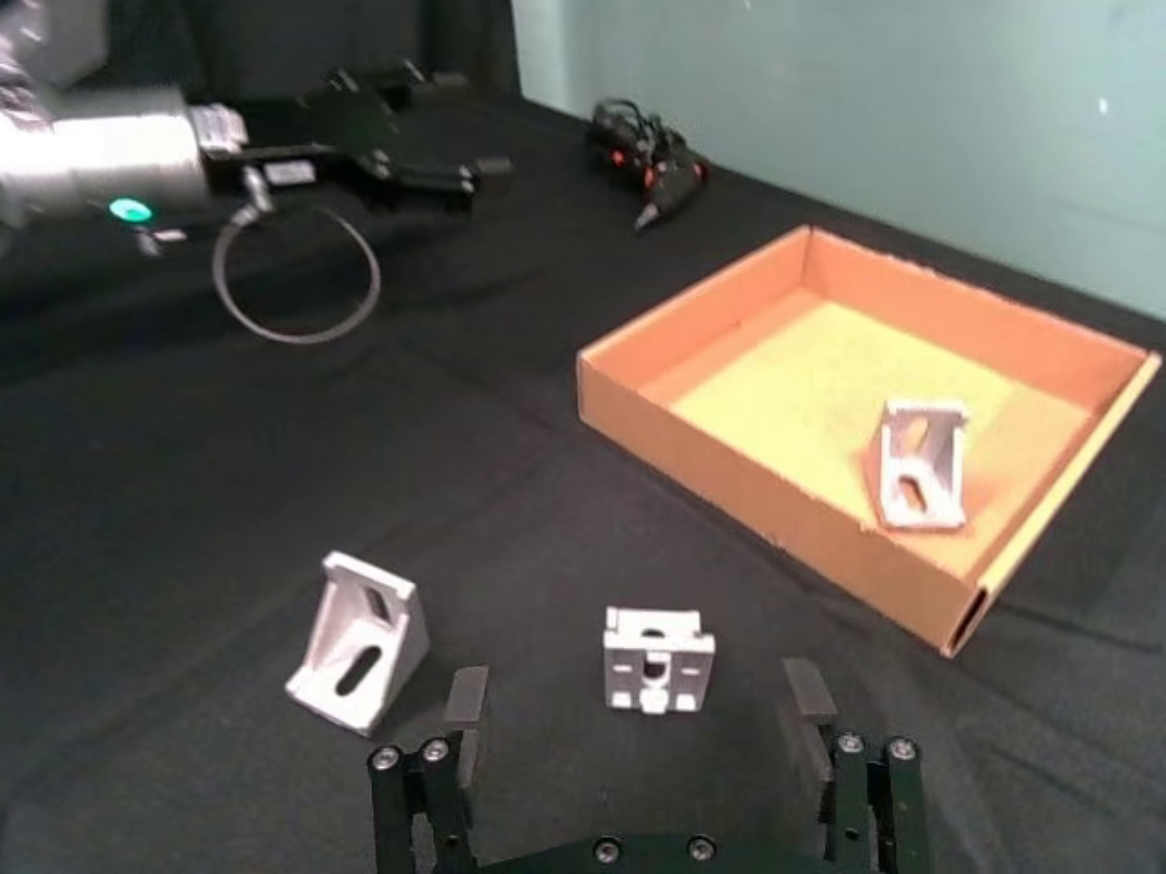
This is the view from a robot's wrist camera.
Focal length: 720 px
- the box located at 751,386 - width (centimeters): 20.4
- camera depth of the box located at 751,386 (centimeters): 39.3
